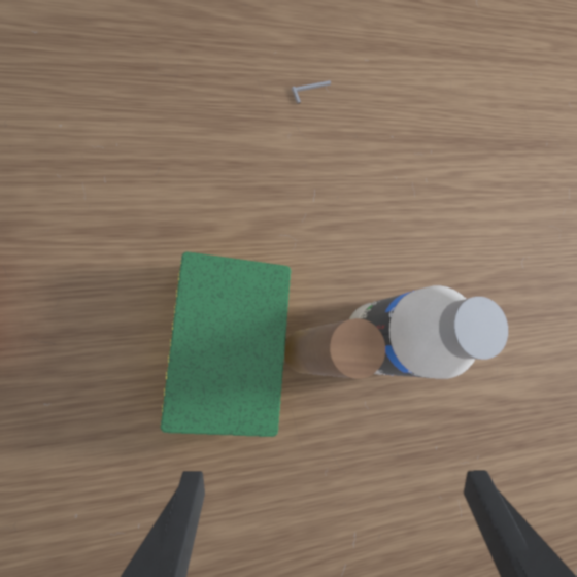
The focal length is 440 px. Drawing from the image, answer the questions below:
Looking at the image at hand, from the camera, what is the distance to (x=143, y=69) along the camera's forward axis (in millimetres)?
301

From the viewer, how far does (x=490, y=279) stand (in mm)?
350

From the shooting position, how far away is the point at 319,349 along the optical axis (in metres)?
0.227

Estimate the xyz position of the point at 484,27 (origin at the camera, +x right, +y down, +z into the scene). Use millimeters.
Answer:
(172, -228, 389)

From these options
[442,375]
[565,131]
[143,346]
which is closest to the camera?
[442,375]

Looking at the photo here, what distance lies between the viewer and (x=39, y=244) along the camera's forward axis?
26.8cm

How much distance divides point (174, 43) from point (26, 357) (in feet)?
0.749

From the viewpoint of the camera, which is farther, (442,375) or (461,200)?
(461,200)

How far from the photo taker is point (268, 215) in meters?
0.309

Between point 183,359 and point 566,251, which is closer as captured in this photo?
point 183,359

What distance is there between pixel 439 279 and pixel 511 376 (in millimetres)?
94

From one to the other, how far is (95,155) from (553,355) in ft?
1.214

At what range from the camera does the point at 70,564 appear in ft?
0.810

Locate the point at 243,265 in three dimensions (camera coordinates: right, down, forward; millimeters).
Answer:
(-26, -13, 259)

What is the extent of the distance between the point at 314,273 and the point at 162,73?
17.2 centimetres

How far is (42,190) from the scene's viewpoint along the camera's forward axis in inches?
10.73

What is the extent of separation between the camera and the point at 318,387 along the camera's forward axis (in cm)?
30.0
